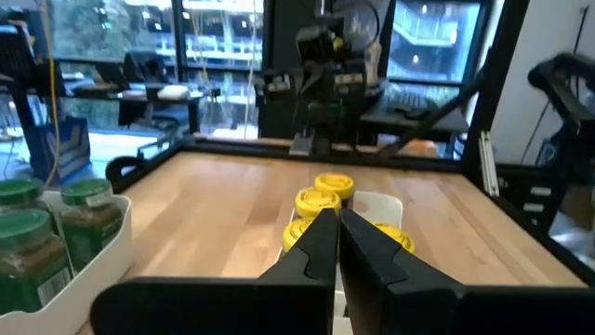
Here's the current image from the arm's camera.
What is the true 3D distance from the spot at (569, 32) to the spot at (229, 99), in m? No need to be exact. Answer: 3.5 metres
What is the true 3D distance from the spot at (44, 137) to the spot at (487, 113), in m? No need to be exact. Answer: 2.9 metres
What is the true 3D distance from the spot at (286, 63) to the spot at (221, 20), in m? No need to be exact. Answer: 2.5 metres
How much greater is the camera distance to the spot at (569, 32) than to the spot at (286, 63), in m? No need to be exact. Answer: 1.7 metres
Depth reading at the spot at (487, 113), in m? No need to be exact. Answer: 0.7 metres
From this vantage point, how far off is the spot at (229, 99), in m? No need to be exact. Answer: 3.5 metres
